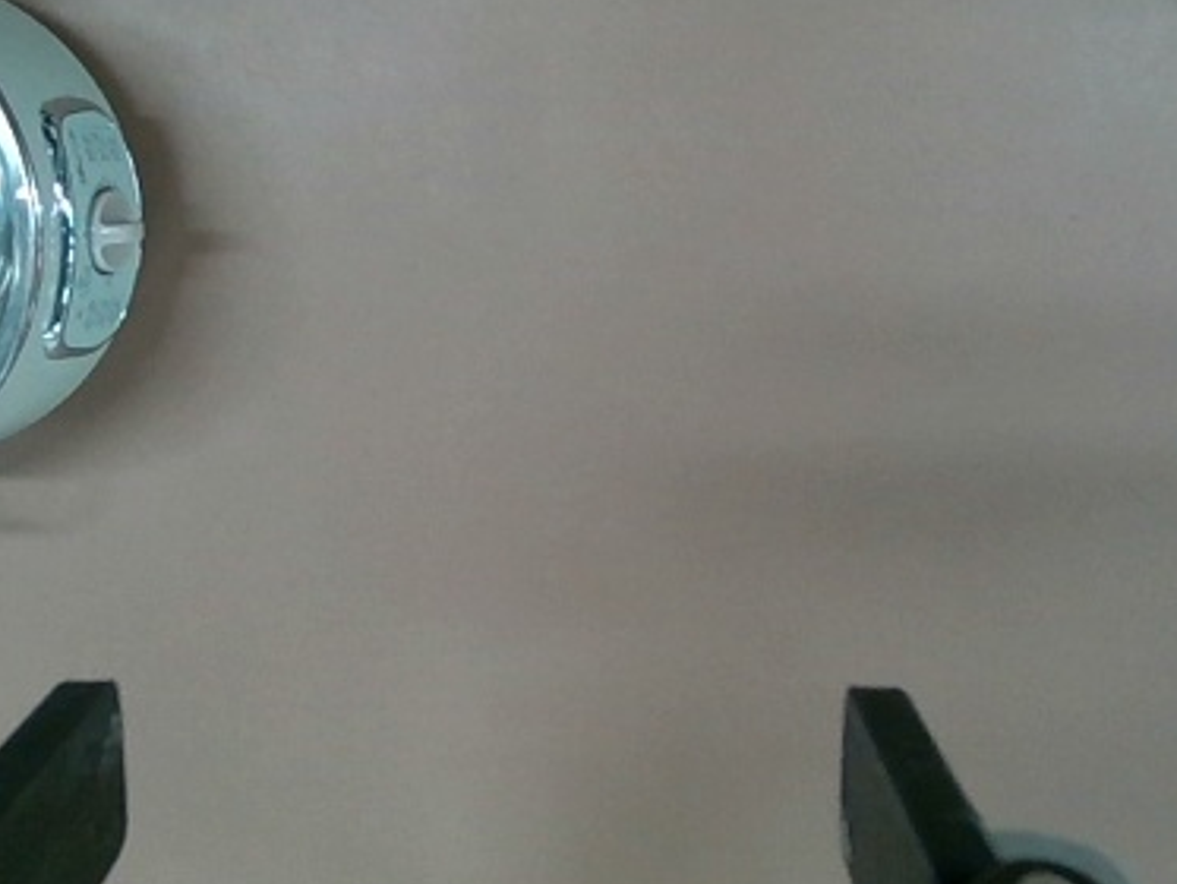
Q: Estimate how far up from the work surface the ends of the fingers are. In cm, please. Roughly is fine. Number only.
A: 50
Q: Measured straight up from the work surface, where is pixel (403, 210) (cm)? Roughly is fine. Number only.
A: 0
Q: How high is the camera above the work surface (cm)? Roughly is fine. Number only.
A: 65
